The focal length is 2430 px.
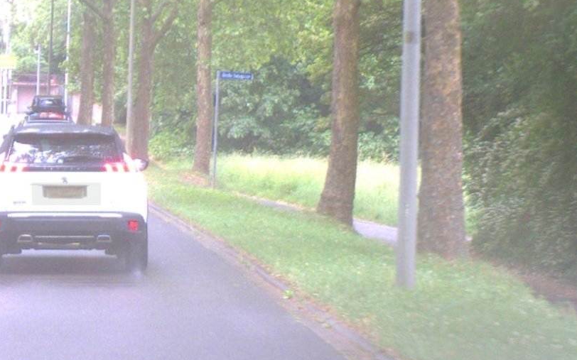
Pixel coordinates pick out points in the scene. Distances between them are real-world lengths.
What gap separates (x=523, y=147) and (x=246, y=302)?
87.8 ft

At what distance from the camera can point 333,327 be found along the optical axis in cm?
1804

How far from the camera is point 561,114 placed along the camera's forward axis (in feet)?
149

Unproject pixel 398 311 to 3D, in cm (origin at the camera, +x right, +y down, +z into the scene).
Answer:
(82, 97, 1817)

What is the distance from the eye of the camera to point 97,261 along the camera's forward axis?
24494 mm

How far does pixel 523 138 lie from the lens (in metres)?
46.6

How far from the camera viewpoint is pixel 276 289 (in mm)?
21994

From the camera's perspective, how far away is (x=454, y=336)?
16.2m

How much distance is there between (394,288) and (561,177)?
2651cm

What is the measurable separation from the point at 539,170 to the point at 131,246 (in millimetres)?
22038

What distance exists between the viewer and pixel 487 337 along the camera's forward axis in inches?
638

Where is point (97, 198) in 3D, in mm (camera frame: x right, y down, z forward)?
(-1908, 181, 24343)

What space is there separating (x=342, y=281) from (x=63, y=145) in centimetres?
441

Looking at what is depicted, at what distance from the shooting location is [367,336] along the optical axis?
57.4ft

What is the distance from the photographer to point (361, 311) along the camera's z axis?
744 inches

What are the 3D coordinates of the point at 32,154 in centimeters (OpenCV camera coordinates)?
(-257, -26, 2434)
